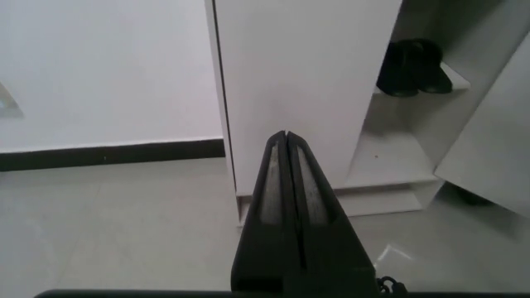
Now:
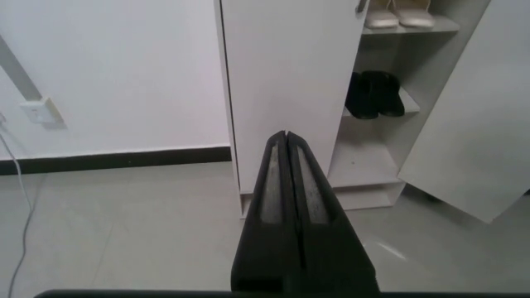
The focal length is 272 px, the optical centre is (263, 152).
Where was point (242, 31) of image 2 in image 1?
out of view
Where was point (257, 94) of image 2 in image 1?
[259, 54]
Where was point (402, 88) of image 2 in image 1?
[443, 61]
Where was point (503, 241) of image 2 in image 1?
out of view
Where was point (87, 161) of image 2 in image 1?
[52, 157]
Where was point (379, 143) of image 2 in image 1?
[407, 133]
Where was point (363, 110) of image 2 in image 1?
[398, 86]
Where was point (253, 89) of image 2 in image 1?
[253, 46]
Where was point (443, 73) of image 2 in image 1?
[514, 30]
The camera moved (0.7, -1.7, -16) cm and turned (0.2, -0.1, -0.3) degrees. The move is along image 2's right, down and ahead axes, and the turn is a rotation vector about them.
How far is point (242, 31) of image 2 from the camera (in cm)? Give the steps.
In image 1: out of view, so can't triangulate
Estimated depth ≈ 42.6 cm
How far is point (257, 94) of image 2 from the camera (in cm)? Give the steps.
In image 1: (259, 54)
Lens distortion: small
With the camera's turn undone = (259, 54) rotated by (-0.2, 0.1, 0.3) degrees = (260, 55)
Shift in y = 55 − 94 = -39 px
Pixels from centre = 55 − 152 = -97 px
Depth = (focal length × move down − pixels from centre × move ahead) / shift = (272 × (-1.7) − (-97) × (-16)) / (-39) = (-462.4 − 1552) / (-39) = -2014.4 / (-39) = 51.7 cm
